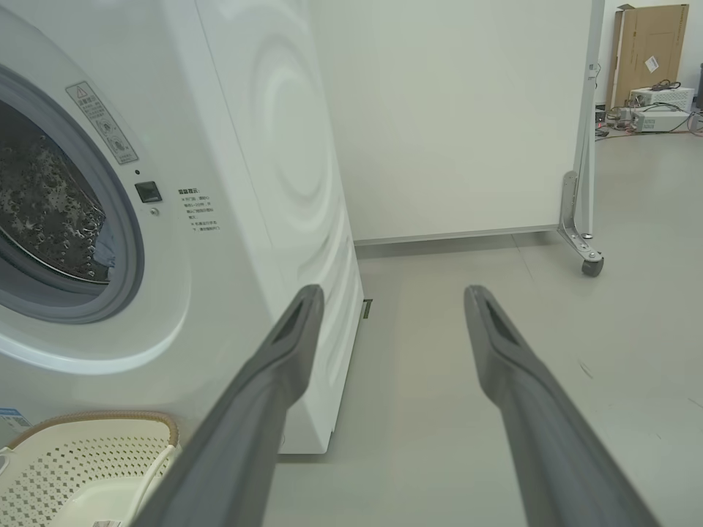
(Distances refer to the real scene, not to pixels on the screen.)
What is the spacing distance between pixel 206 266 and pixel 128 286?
13.3cm

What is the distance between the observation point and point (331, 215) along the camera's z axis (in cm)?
73.4

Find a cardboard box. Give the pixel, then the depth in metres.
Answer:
(646,45), 2.292 metres

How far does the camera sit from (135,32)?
301 millimetres

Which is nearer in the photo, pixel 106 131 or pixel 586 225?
pixel 106 131

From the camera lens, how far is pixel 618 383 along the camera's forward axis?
0.600 meters

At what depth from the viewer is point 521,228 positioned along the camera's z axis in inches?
40.39

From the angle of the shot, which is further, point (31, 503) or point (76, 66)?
point (31, 503)

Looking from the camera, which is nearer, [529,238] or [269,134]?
[269,134]

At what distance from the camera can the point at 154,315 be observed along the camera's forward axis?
48.0 cm

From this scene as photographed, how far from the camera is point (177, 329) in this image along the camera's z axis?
46.6 cm

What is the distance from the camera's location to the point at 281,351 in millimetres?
84

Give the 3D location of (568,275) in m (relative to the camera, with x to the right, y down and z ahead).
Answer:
(0.582, 0.031, 0.915)

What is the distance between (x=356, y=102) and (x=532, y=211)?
56.5 centimetres

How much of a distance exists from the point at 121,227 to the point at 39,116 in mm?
123

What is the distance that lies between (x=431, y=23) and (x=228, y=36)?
59.6 centimetres

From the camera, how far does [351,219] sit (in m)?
1.067

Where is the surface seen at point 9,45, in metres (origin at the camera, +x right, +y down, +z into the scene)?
(-0.298, -0.190, 0.328)
